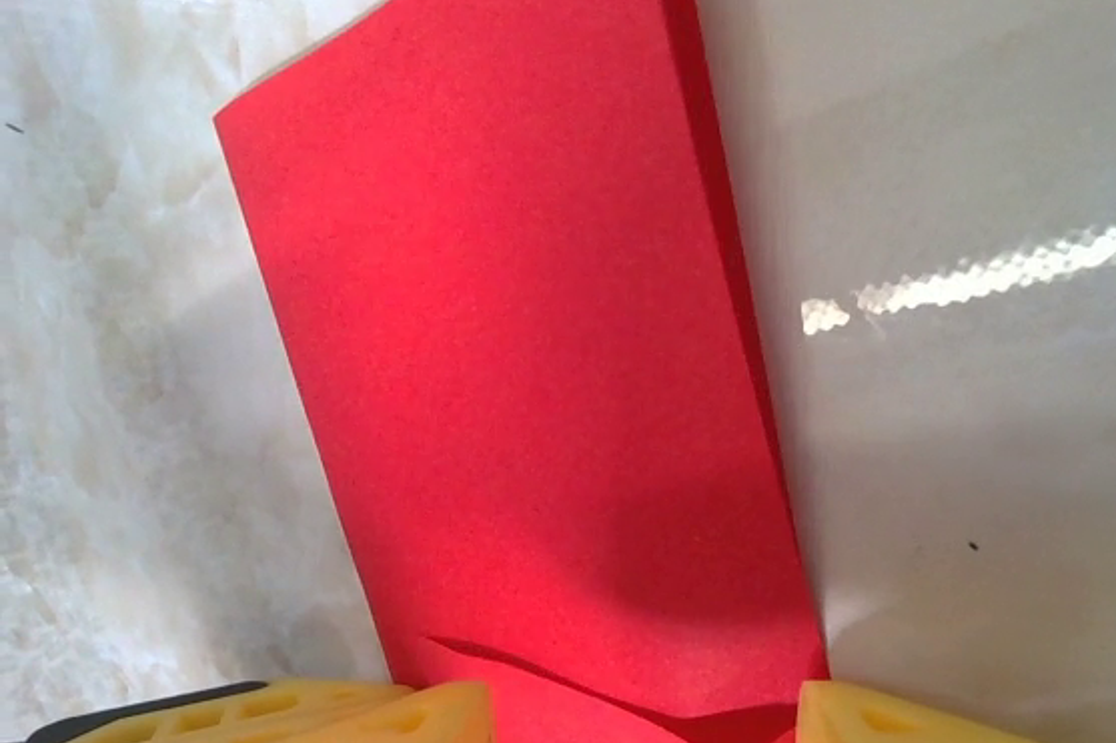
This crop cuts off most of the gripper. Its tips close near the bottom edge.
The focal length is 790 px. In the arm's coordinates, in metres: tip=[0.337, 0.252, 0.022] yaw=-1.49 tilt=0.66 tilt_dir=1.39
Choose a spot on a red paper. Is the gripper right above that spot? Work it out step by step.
Red paper: at (483, 183)
Where the gripper would land: (701, 671)
Error right in the image ≈ -0.033 m
Error up in the image ≈ 0.062 m
Image right, in the arm's axes = (cos(yaw), sin(yaw)) = (cos(-1.49), sin(-1.49)) = (0.081, -0.997)
Image up, in the arm's axes = (-sin(yaw), cos(yaw)) = (0.997, 0.081)
Move = error right · image right + error up · image up = -0.033 · (0.081, -0.997) + 0.062 · (0.997, 0.081) = (0.059, 0.038) m
New position = tip + move = (0.337, 0.252) + (0.059, 0.038) = (0.396, 0.290) m
Distance to move = √(0.059² + 0.038²) = 0.070 m
Lined up (within 0.02 m)? 0.070 ≥ 0.02, so no
